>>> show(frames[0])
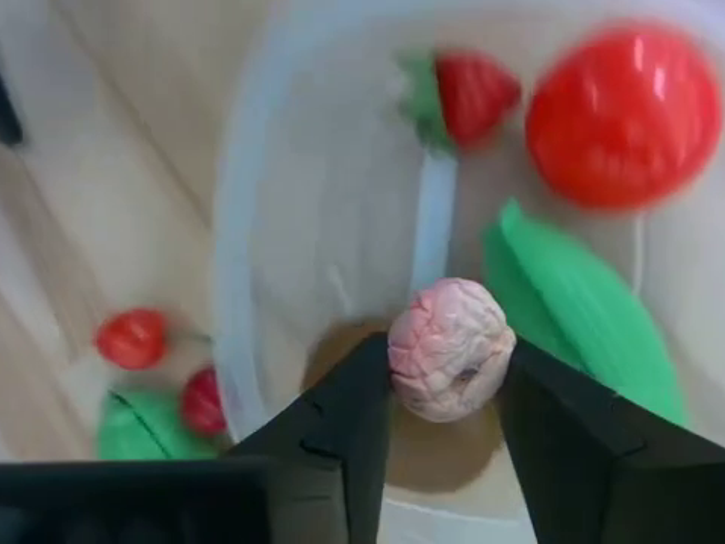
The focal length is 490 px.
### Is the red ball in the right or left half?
left

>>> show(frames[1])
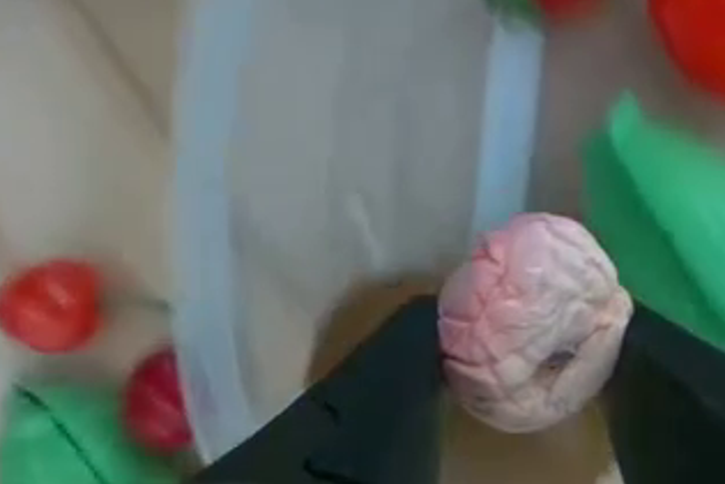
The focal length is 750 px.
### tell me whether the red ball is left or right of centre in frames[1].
left

